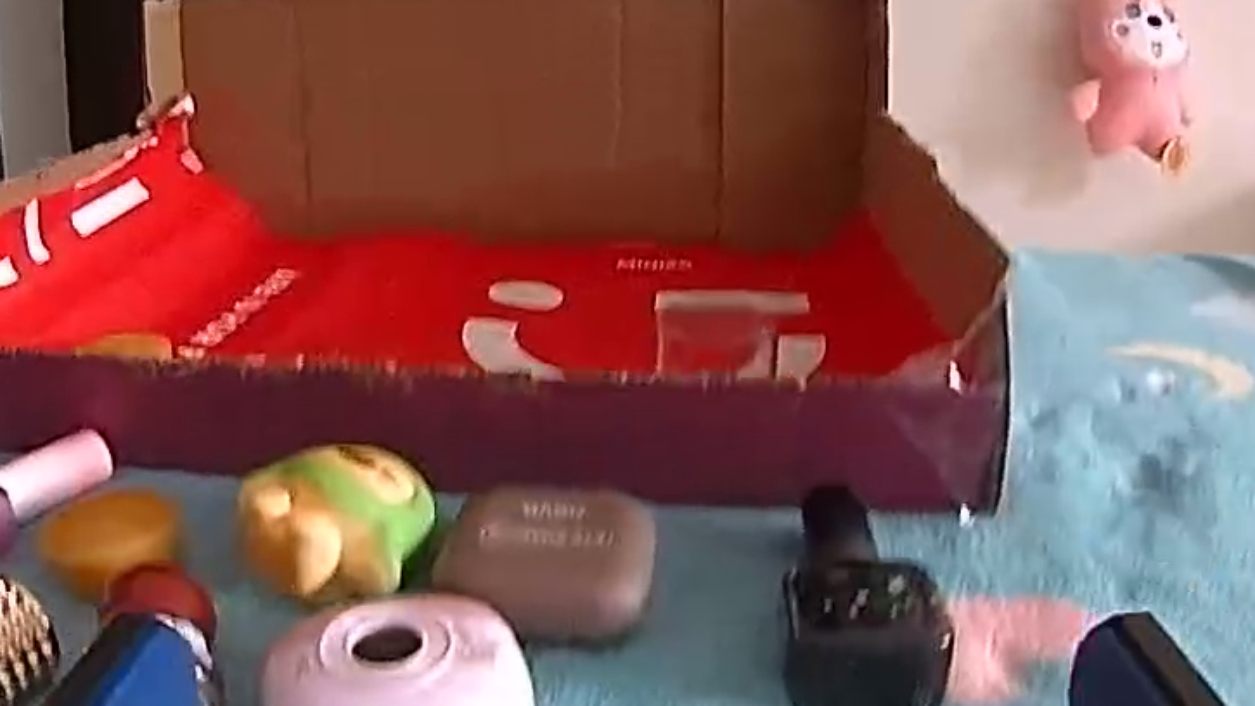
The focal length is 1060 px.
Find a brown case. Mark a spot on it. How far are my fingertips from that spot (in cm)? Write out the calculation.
Where the fingertips would meet: at (639, 610), depth ≈ 12.9 cm
Brown case: at (546, 564), depth ≈ 22.6 cm
Forward = object depth - fingertip depth = 22.6 - 12.9 = 9.7 cm
Right of the fingertips ≈ -1.9 cm
Down from the fingertips ≈ 1.7 cm
Distance = √(forward² + right² + down²) = √(9.7² + (-1.9)² + 1.7²) = 10.0 cm
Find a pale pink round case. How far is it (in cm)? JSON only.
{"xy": [399, 703], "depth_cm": 17.2}
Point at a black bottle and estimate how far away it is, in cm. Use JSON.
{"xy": [862, 625], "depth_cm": 20.0}
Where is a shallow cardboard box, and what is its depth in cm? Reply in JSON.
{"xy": [438, 417], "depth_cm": 27.1}
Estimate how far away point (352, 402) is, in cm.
27.0
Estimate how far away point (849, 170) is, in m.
0.501
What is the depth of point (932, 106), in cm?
129.9
